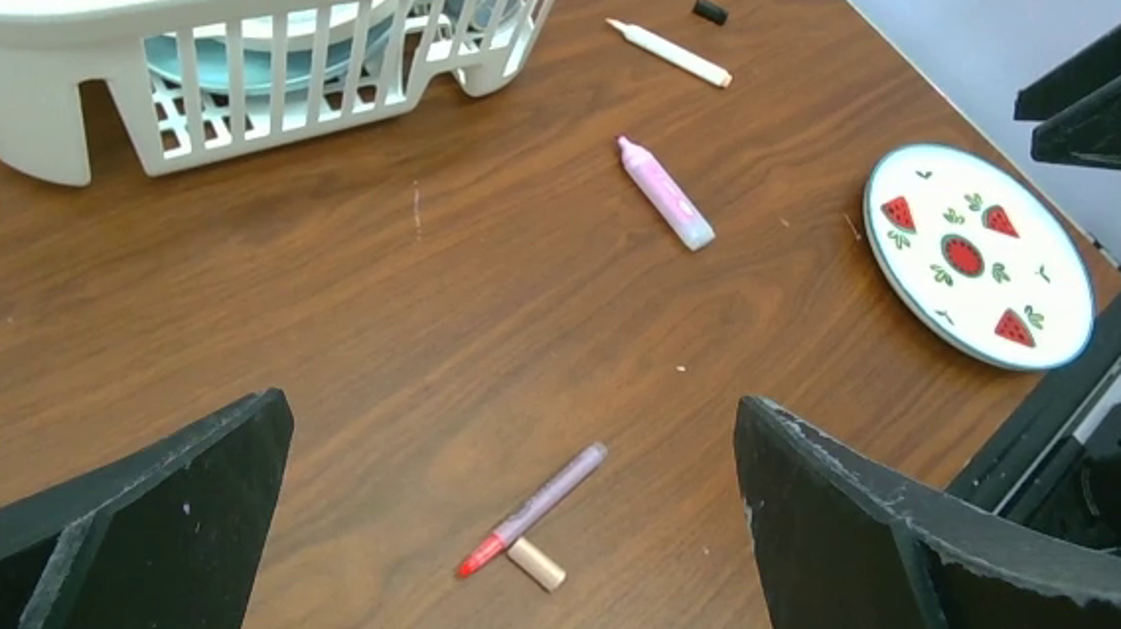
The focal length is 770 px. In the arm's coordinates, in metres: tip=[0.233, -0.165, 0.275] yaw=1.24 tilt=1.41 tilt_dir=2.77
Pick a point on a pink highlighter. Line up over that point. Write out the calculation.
Pink highlighter: pixel (642, 164)
Going straight down, the gripper lands at: (382, 624)
Gap right in the image: about 0.146 m
Gap up in the image: about 0.305 m
Image right, in the arm's axes = (cos(yaw), sin(yaw)) = (cos(1.24), sin(1.24)) = (0.325, 0.946)
Image up, in the arm's axes = (-sin(yaw), cos(yaw)) = (-0.946, 0.325)
Move = gap right * image right + gap up * image up = 0.146 * (0.325, 0.946) + 0.305 * (-0.946, 0.325) = (-0.241, 0.237) m
New position = tip + move = (0.233, -0.165) + (-0.241, 0.237) = (-0.008, 0.072) m
Length of the move = sqrt((-0.241)^2 + 0.237^2) = 0.338 m
Already lined up (within 0.02 m)? 0.338 >= 0.02, so no
